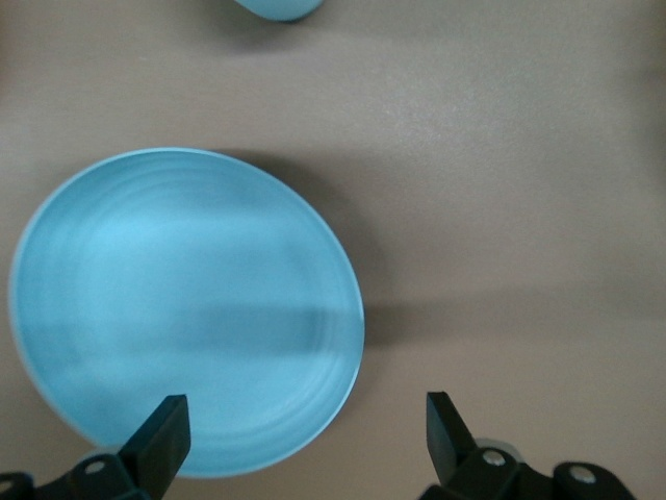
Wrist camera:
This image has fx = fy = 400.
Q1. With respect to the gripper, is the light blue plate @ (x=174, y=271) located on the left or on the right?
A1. left

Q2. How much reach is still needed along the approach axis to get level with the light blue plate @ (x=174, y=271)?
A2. about 8.3 centimetres

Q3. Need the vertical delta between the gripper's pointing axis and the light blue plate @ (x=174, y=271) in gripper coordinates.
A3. 3.9 centimetres up

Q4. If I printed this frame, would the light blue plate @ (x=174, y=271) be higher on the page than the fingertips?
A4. yes

